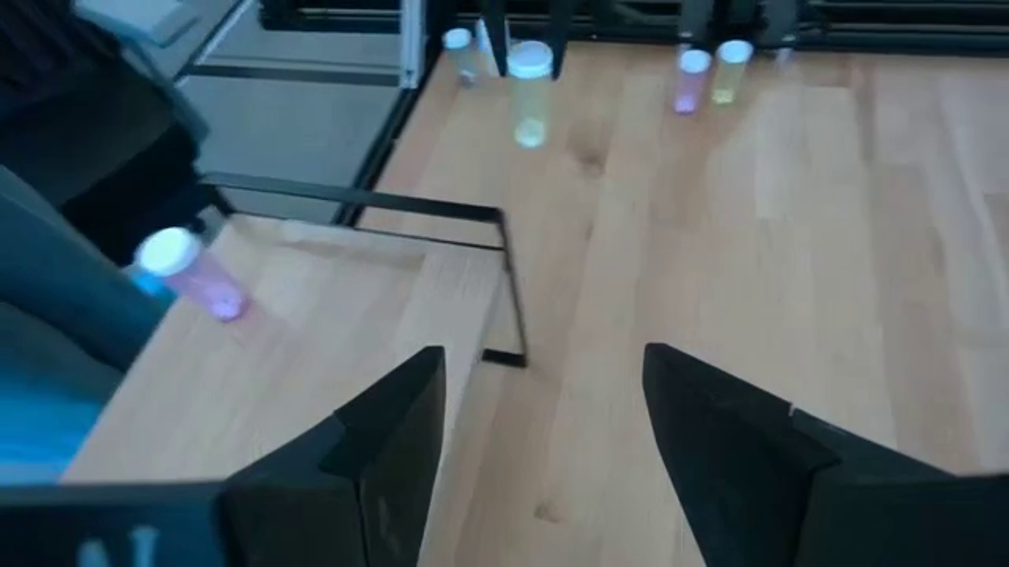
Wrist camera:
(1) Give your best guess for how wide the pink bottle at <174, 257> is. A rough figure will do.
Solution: 3 cm
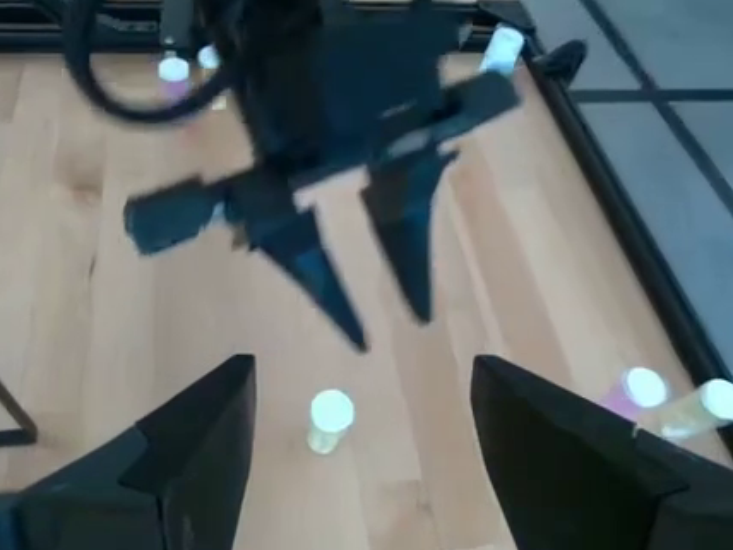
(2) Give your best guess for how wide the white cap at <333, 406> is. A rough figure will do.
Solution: 3 cm
